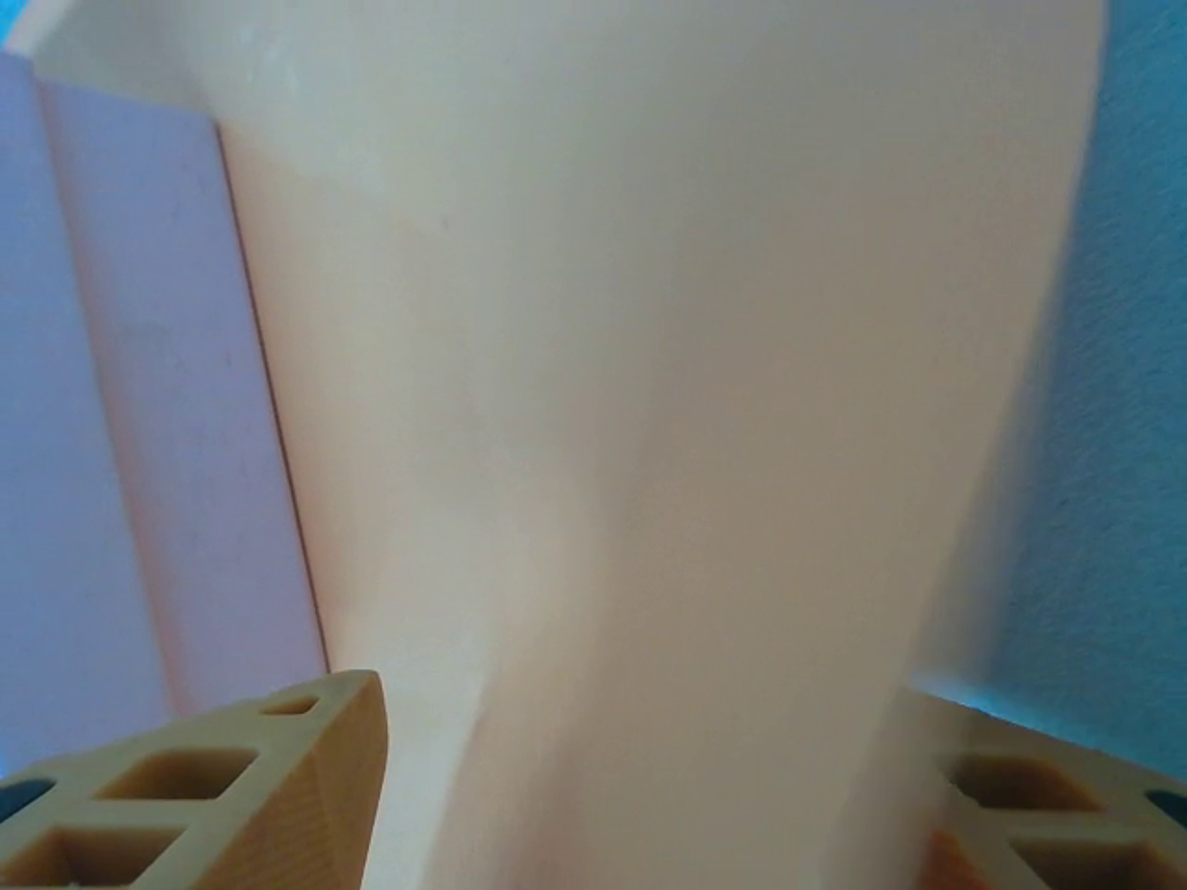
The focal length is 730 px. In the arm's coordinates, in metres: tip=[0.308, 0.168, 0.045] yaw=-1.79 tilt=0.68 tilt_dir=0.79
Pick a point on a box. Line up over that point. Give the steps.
Box: at (112, 371)
Going straight down, the gripper lands at: (709, 624)
Error right in the picture ≈ -0.116 m
Error up in the picture ≈ 0.042 m
Picture right, in the arm's axes = (cos(yaw), sin(yaw)) = (cos(-1.79), sin(-1.79)) = (-0.217, -0.976)
Picture up, in the arm's axes = (-sin(yaw), cos(yaw)) = (0.976, -0.217)
Move = error right · picture right + error up · picture up = -0.116 · (-0.217, -0.976) + 0.042 · (0.976, -0.217) = (0.066, 0.104) m
New position = tip + move = (0.308, 0.168) + (0.066, 0.104) = (0.374, 0.272) m
Length of the move = √(0.066² + 0.104²) = 0.123 m
Lined up already (within 0.02 m)? 0.123 ≥ 0.02, so no
